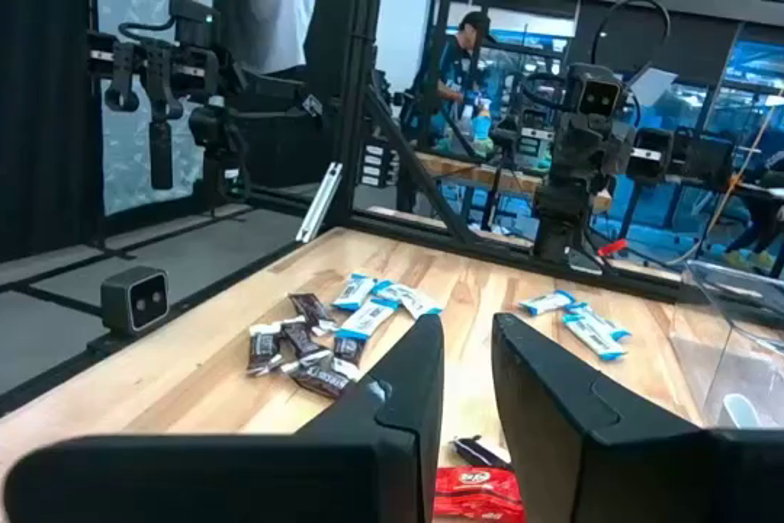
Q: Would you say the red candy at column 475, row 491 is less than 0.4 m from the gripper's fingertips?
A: Yep
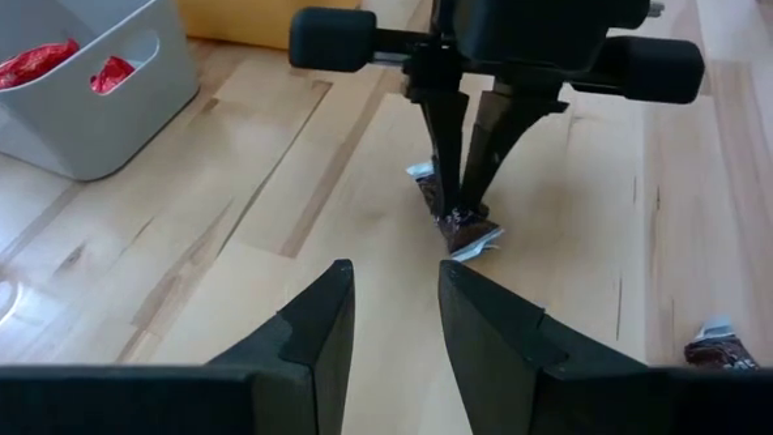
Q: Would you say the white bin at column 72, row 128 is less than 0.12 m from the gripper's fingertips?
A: Nope
